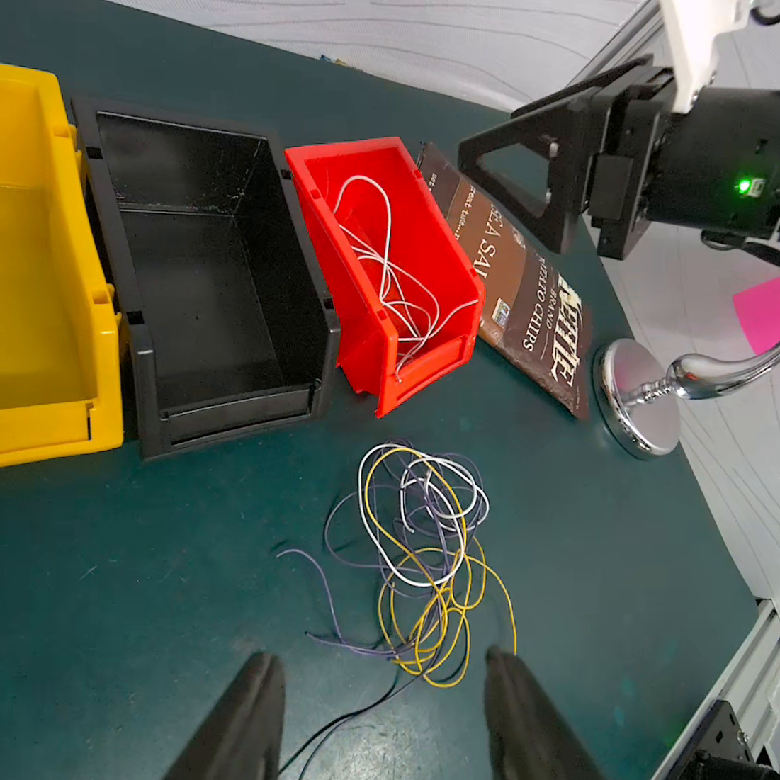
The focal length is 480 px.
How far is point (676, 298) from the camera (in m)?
0.657
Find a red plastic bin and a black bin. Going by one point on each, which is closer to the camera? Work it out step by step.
Red plastic bin: pixel (423, 249), depth ≈ 39.2 cm
Black bin: pixel (196, 217), depth ≈ 35.0 cm
Compare the depths: 35.0 < 39.2
Closer to the camera: black bin
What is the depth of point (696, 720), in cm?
48.9
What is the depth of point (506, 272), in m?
0.494
